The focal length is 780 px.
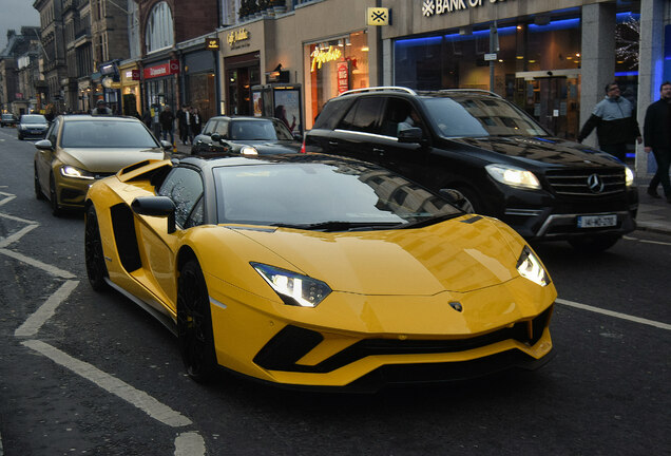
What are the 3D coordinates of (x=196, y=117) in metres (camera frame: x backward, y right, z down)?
(-33.34, -5.97, -4.74)

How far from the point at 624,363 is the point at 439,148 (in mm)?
4563

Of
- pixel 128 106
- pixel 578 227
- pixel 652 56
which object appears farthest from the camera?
pixel 128 106

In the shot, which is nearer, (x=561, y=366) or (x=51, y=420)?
(x=51, y=420)

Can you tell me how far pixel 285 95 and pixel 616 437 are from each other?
2716 centimetres

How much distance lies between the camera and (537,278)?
4.33 m

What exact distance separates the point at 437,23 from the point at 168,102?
32422 millimetres

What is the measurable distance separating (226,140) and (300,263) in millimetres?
14205

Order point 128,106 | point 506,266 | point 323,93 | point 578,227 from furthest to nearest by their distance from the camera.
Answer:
point 128,106, point 323,93, point 578,227, point 506,266

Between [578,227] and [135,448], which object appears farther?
[578,227]

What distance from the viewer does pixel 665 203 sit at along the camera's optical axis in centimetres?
1275

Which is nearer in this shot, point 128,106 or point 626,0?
point 626,0

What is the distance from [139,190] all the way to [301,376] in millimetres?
3005

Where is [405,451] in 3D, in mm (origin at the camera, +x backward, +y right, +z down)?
(-3422, 310, 985)

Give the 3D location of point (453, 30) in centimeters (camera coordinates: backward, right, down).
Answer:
(-2300, 349, -587)

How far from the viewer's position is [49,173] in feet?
40.8

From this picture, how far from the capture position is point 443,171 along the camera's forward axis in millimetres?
8703

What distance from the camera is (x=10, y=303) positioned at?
6.42 m

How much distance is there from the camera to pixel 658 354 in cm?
487

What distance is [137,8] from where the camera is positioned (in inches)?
2362

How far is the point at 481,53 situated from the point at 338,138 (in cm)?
1253

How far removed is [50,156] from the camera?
492 inches

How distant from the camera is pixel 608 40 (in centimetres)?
1758
